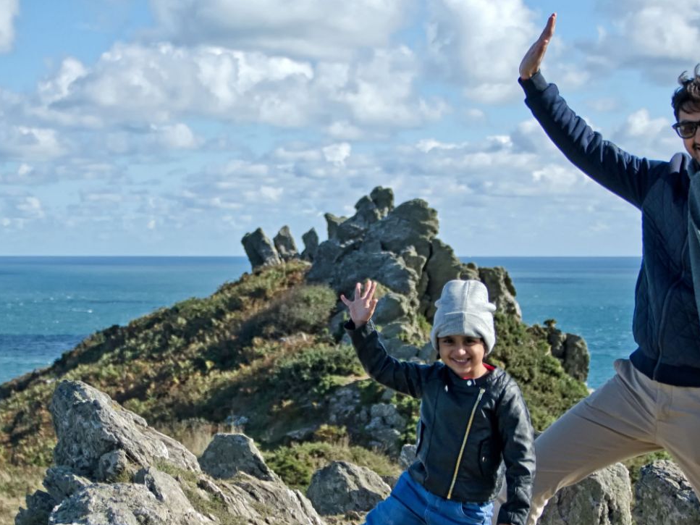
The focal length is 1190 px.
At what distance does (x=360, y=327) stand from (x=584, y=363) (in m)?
22.2

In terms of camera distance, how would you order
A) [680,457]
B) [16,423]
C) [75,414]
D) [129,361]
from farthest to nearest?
[129,361] > [16,423] > [75,414] > [680,457]

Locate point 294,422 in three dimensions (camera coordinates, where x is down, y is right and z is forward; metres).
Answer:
(3.07, -1.06, 22.87)

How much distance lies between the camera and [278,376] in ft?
81.4

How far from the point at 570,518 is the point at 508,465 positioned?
303 centimetres

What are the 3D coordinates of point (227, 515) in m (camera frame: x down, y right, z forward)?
(1.96, -0.94, 9.16)

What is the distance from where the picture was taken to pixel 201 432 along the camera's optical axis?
2219 cm

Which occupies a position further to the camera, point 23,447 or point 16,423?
point 16,423

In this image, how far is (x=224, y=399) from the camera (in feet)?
84.1

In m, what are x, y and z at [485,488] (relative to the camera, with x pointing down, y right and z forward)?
(1.29, 0.77, 6.89)

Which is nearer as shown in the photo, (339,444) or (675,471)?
(675,471)

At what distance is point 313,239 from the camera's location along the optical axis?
2005 inches

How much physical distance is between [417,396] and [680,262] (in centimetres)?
177

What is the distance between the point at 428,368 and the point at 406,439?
42.4 ft

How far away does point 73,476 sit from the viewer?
31.4 ft

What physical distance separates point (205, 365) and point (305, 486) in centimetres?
1525

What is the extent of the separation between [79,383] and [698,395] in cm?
689

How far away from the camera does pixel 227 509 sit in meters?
9.30

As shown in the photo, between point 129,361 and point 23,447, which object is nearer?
point 23,447

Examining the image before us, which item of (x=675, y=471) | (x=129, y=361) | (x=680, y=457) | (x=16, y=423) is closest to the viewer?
(x=680, y=457)

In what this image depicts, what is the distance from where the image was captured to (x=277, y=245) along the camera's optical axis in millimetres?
53772

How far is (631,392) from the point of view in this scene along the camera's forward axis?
257 inches

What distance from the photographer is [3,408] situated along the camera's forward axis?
3099cm
